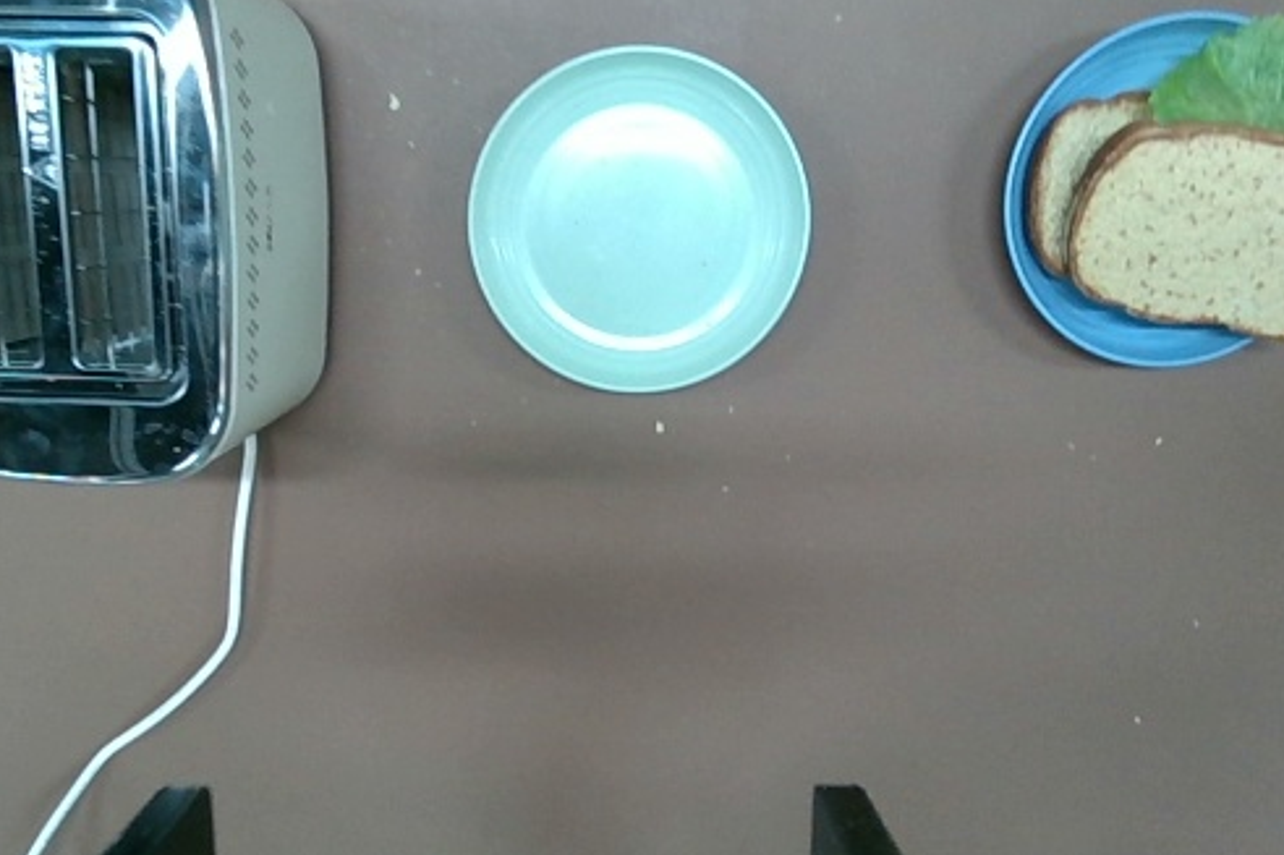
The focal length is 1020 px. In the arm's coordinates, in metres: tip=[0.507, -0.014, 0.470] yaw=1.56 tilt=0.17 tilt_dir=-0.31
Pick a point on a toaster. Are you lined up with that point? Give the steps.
Toaster: at (98, 111)
Where the gripper would land: (602, 337)
Error right in the image: about -0.226 m
Error up in the image: about 0.131 m
Image right, in the arm's axes = (cos(yaw), sin(yaw)) = (cos(1.56), sin(1.56)) = (0.011, 1.000)
Image up, in the arm's axes = (-sin(yaw), cos(yaw)) = (-1.000, 0.011)
Move = error right * image right + error up * image up = -0.226 * (0.011, 1.000) + 0.131 * (-1.000, 0.011) = (-0.133, -0.225) m
Goal = tip + move = (0.507, -0.014) + (-0.133, -0.225) = (0.374, -0.239) m
Length of the move = sqrt((-0.133)^2 + (-0.225)^2) = 0.261 m
Lined up (within 0.02 m)? 0.261 >= 0.02, so no
